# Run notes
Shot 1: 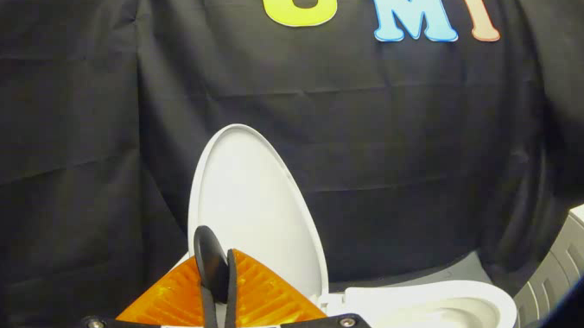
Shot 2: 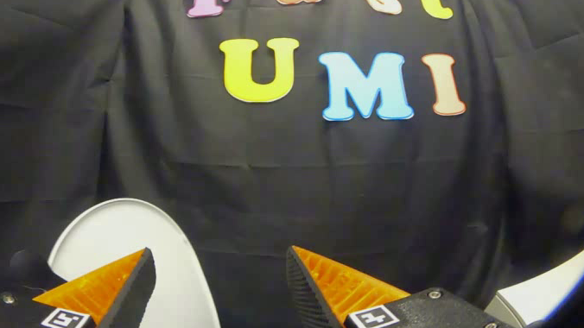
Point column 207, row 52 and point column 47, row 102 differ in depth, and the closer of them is point column 47, row 102.
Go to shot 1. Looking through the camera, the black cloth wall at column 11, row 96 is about 402 mm away.
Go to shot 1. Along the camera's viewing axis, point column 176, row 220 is 1046 mm out.
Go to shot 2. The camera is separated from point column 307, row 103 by 1017 mm.
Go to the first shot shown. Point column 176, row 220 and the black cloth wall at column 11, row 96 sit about 804 mm from each other.
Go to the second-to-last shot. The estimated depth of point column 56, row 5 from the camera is 467 mm.
